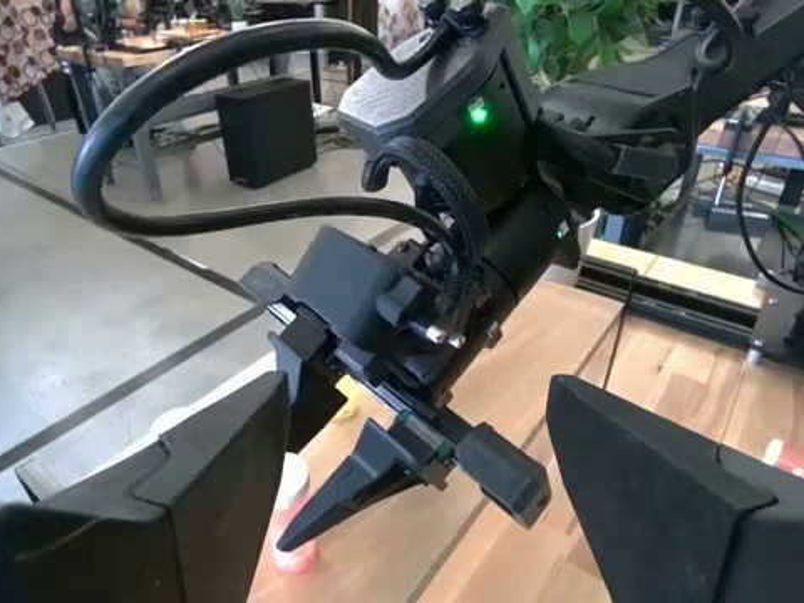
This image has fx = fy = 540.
Q: Do you know how far the fingertips are from the bottle at (297, 560) (centimetres)? Leave out the unit.
A: 19.7
